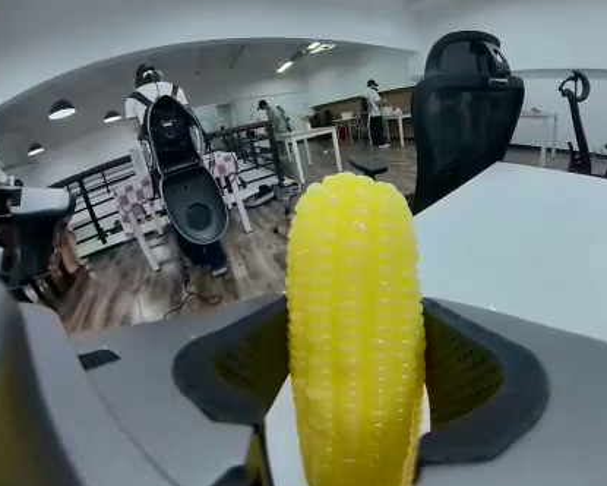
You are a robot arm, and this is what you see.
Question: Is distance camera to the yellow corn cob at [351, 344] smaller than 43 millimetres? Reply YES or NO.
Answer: NO

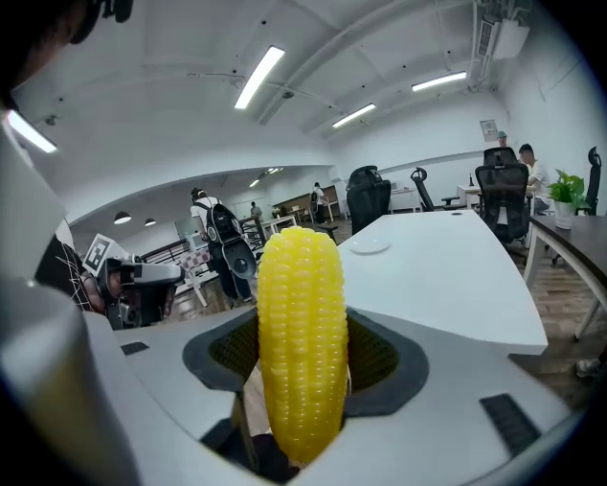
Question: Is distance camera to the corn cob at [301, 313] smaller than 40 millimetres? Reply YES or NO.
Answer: NO

